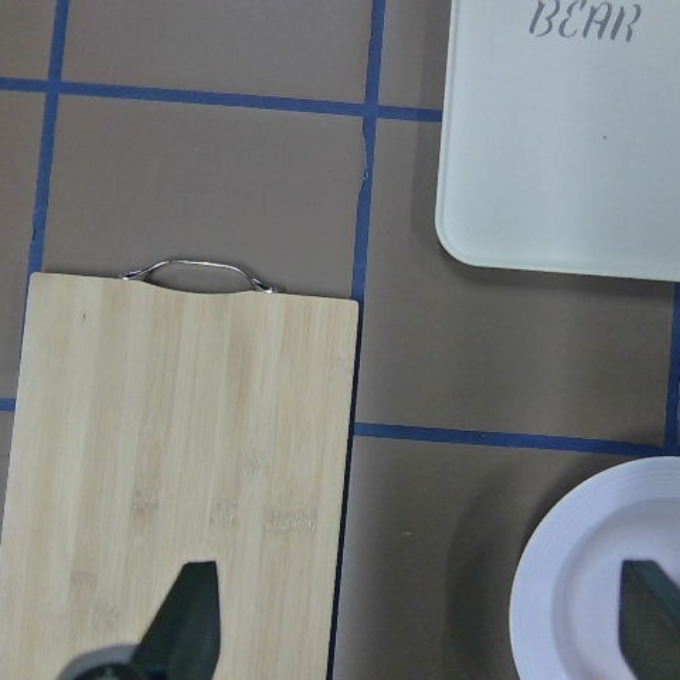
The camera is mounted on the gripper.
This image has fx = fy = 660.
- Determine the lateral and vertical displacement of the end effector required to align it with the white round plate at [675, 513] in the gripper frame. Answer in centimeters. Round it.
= right by 21, down by 10
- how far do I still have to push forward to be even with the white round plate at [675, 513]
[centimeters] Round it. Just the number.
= 30
